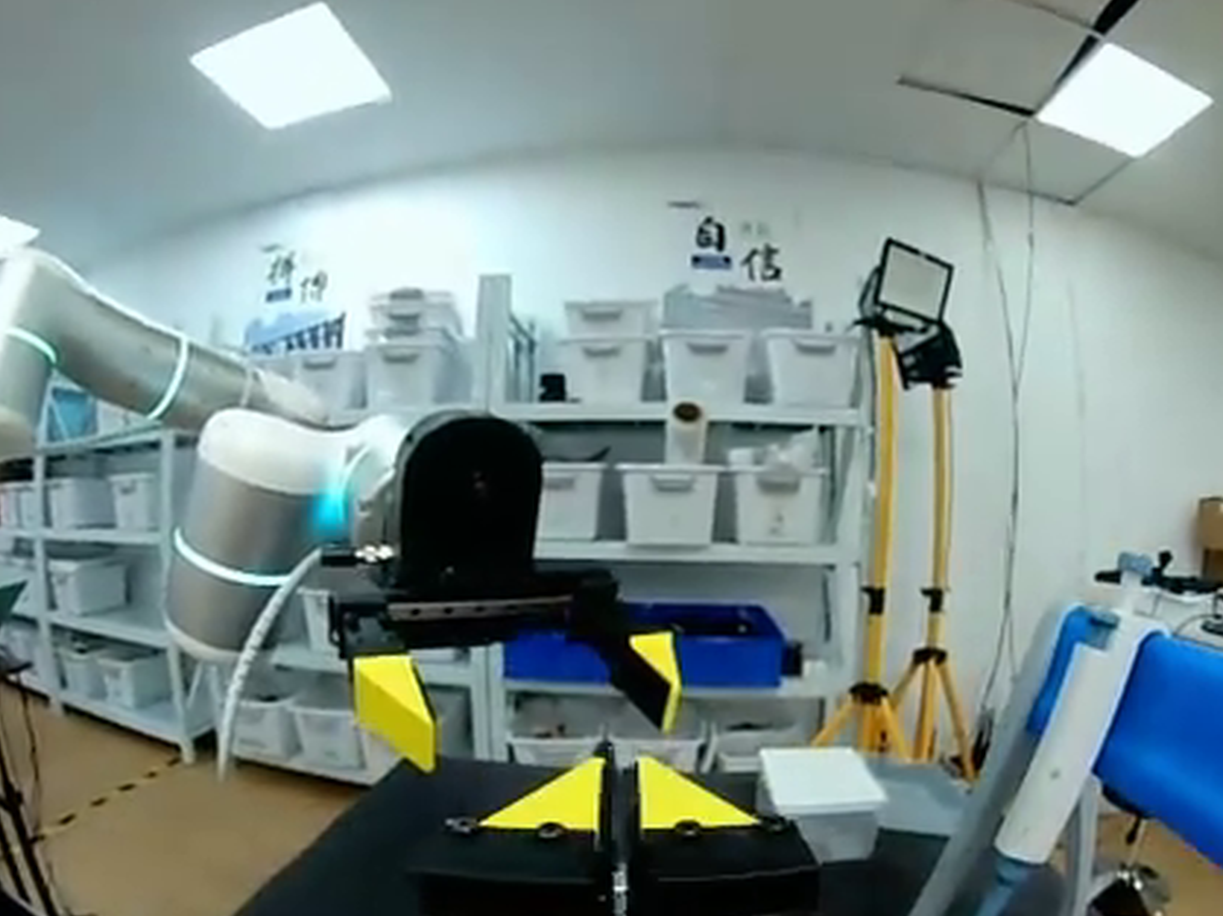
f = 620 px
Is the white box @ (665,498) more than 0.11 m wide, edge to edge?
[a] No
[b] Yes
b
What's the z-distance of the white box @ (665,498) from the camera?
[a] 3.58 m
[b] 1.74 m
b
